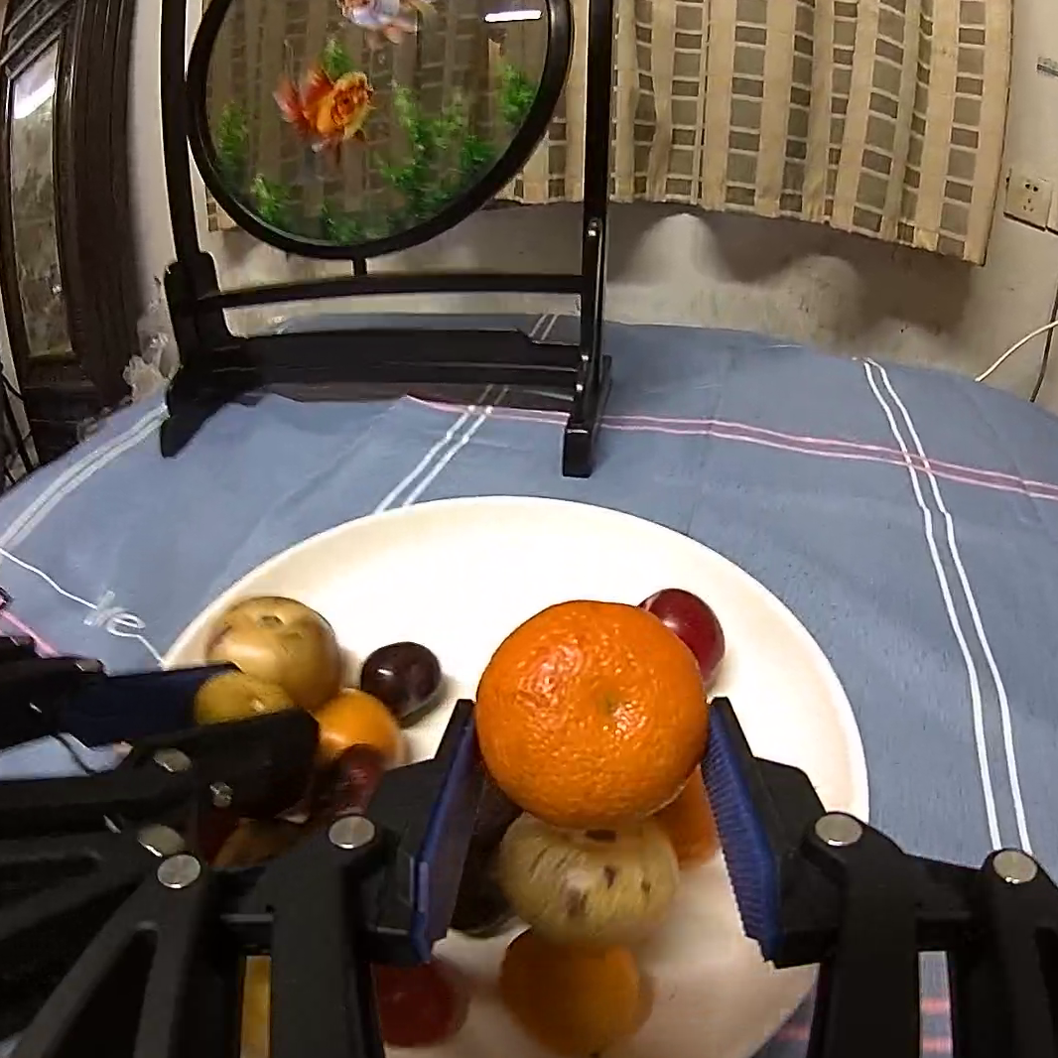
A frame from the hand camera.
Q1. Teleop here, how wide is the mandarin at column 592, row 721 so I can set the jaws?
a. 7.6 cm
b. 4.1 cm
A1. b. 4.1 cm

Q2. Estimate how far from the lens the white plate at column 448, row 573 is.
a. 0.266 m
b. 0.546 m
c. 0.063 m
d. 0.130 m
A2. a. 0.266 m

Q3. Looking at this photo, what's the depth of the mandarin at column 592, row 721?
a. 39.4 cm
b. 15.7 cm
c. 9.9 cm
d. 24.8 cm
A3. c. 9.9 cm

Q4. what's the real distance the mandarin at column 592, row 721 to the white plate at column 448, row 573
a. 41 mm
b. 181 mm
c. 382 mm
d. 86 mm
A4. b. 181 mm

